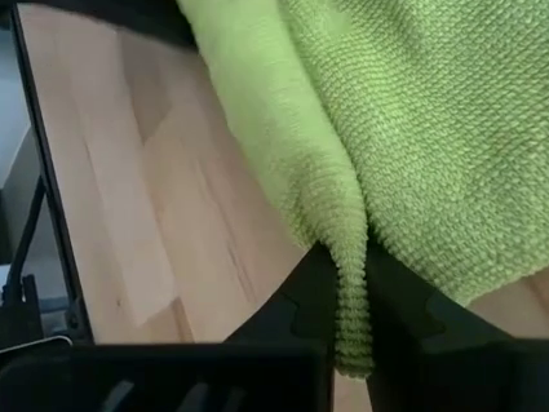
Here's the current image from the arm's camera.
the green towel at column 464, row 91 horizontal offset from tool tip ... 2.4 centimetres right
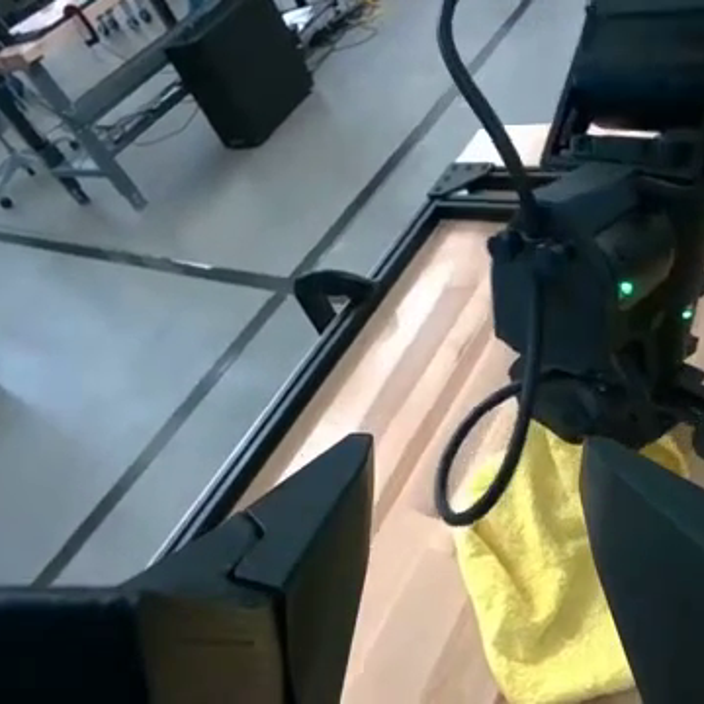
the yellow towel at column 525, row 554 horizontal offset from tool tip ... 5.0 centimetres right
